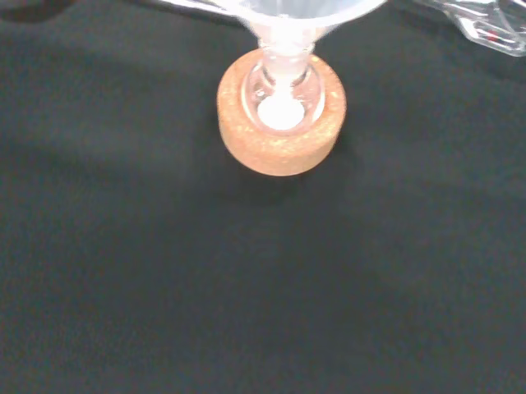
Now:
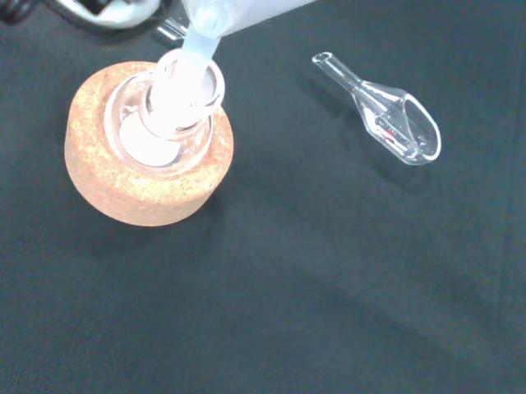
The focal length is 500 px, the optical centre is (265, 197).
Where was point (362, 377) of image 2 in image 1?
[512, 258]
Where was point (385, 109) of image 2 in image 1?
[480, 14]
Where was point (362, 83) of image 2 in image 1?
out of view
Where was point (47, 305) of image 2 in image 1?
[241, 248]
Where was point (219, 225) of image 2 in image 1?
[351, 161]
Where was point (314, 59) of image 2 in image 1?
out of view
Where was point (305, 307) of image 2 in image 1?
[444, 210]
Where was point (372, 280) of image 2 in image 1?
[505, 173]
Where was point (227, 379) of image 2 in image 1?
[389, 278]
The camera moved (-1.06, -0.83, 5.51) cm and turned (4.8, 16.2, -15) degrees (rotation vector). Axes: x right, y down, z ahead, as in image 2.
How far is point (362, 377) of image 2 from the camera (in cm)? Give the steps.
In image 1: (512, 258)
Lens distortion: small
With the camera's turn undone = (512, 258) rotated by (-4.8, -16.2, 15) degrees = (331, 334)
Parallax in y = 334 - 377 = -43 px
Pixels from centre = 334 - 197 = 137 px
Depth = (focal length * move down - pixels from centre * move ahead) / parallax = (500 * (-0.83) - 137 * 5.51) / (-43) = (-415 - 754.87) / (-43) = -1169.87 / (-43) = 27.2 cm
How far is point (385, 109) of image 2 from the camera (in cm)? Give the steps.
In image 1: (480, 14)
Lens distortion: small
With the camera's turn undone = (480, 14) rotated by (-4.8, -16.2, 15) degrees = (355, 111)
Parallax in x = 355 - 385 = -30 px
Pixels from centre = 355 - 265 = 90 px
Depth = (focal length * move right - pixels from centre * move ahead) / parallax = (500 * (-1.06) - 90 * 5.51) / (-30) = (-530 - 495.9) / (-30) = -1025.9 / (-30) = 34.2 cm
